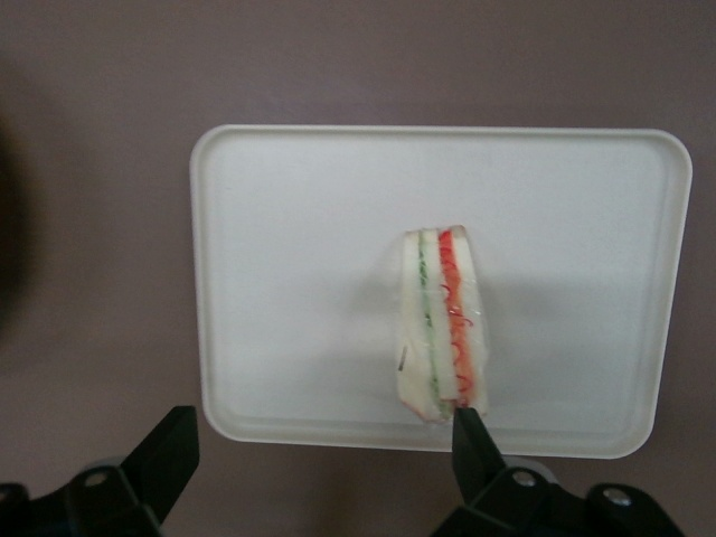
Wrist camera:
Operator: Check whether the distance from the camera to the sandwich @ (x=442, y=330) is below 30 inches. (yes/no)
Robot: yes
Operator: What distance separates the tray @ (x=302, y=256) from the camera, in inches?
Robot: about 14.0 inches
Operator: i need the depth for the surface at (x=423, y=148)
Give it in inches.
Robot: about 13.2 inches
